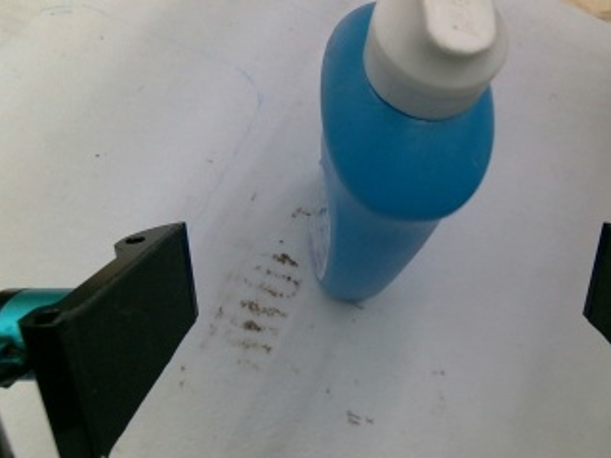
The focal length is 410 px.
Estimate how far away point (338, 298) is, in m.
0.26
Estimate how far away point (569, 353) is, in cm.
26.9
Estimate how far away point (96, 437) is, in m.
0.06
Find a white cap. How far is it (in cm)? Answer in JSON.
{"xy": [436, 48], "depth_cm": 8.3}
